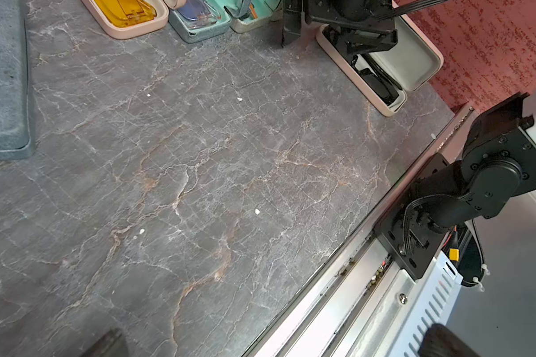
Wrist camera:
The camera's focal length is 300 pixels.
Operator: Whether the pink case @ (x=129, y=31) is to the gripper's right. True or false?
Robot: false
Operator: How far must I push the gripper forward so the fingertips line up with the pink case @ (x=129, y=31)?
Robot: about 26.5 centimeters
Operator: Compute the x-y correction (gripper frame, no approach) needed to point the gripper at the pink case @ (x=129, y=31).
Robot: left by 14.7 centimeters; up by 6.9 centimeters
